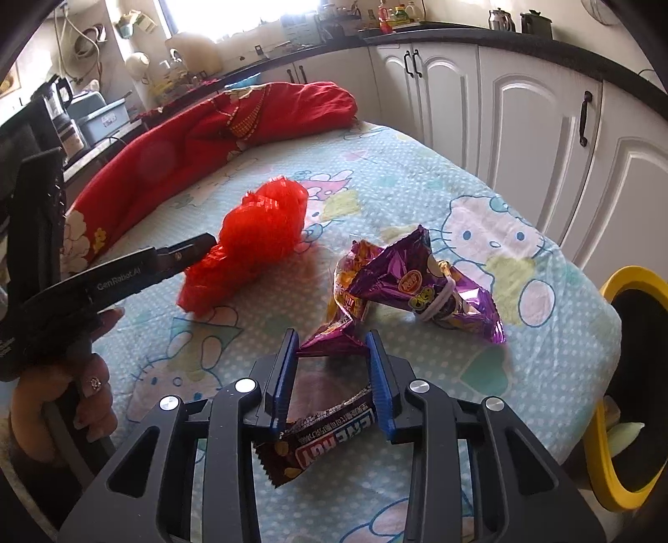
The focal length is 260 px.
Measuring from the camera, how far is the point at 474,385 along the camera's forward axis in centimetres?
10.4

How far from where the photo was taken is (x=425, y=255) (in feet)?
0.38

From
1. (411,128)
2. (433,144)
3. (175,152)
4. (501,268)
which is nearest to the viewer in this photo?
(501,268)

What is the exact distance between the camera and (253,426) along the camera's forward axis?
2.46 inches

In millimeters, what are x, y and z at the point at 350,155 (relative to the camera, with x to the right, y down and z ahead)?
(21, -136, 271)

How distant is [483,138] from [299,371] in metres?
0.85

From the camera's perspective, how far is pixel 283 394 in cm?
8.0

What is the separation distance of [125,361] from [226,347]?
11.6 centimetres

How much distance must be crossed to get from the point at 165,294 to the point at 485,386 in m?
0.25

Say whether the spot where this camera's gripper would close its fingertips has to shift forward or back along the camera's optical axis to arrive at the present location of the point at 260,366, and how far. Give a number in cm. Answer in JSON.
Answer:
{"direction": "back", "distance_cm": 3.8}

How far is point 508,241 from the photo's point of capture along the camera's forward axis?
0.15 m

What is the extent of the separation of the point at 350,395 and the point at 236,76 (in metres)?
1.43

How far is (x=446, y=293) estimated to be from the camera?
0.11 meters

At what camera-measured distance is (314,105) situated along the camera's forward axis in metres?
0.33

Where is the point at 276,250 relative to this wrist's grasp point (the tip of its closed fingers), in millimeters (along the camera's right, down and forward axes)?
(-37, -52, 34)

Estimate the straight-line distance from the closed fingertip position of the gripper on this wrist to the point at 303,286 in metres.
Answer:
0.05

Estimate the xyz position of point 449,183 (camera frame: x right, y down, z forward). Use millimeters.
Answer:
(103, -79, 199)

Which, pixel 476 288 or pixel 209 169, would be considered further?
pixel 209 169

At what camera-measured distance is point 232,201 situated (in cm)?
26.7

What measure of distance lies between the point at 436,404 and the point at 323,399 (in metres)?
0.07

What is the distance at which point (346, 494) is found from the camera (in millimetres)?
84

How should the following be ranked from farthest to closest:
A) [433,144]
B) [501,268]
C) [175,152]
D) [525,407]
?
[433,144], [175,152], [501,268], [525,407]

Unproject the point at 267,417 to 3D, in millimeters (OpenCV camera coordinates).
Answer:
(-19, 43, 66)

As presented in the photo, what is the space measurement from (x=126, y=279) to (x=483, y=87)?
0.86m

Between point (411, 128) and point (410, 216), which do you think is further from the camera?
point (411, 128)

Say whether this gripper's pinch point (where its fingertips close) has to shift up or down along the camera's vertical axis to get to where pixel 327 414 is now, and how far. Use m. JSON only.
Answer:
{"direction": "down", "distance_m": 0.022}

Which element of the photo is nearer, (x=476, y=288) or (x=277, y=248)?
(x=476, y=288)
